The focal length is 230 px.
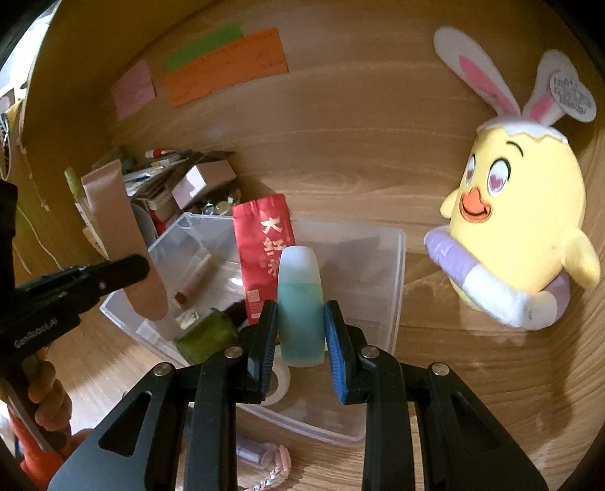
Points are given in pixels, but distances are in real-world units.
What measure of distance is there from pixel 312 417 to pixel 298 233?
167mm

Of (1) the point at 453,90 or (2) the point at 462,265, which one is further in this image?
(1) the point at 453,90

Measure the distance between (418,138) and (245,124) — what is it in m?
0.226

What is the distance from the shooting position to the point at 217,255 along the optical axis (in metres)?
0.304

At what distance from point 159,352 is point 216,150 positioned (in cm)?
30.3

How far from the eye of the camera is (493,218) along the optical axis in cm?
12.6

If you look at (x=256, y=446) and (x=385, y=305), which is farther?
(x=385, y=305)

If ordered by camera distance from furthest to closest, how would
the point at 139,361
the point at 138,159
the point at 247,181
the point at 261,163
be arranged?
the point at 138,159 → the point at 247,181 → the point at 261,163 → the point at 139,361

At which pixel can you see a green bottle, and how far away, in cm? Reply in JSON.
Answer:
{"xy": [206, 334], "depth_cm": 17.6}

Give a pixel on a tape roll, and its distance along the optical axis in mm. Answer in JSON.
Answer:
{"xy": [282, 381], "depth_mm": 149}

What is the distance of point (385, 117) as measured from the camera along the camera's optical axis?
0.221m

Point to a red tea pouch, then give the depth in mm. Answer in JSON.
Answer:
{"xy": [265, 246], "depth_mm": 215}

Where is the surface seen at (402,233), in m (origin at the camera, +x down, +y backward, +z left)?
(-0.014, -0.180, -0.086)

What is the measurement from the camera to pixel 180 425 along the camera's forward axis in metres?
0.053

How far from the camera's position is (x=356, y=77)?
0.200m

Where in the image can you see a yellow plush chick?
(518,227)

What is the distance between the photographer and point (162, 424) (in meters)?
0.043

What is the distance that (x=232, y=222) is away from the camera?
9.72 inches

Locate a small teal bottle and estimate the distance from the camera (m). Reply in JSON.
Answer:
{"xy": [301, 298], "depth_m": 0.120}

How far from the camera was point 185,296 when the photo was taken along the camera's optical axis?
258mm

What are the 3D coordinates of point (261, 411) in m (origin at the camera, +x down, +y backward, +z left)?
(0.084, -0.100, 0.019)

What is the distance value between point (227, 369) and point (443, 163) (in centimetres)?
29.2
